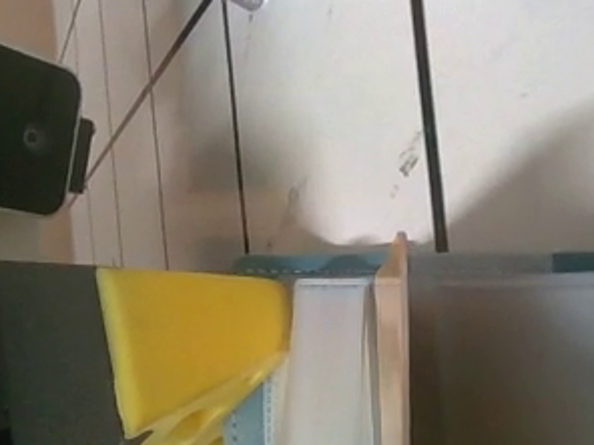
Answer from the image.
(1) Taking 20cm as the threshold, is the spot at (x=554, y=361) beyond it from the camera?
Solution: No.
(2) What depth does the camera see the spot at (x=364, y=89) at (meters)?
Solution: Around 0.149m.
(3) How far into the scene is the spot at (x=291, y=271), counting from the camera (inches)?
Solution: The depth is 7.1in.
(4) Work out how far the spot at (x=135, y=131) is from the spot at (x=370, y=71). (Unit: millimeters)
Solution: That's roughly 225mm.
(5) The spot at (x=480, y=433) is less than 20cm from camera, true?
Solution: Yes.
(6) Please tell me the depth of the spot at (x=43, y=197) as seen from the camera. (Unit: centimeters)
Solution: Approximately 22.8cm.
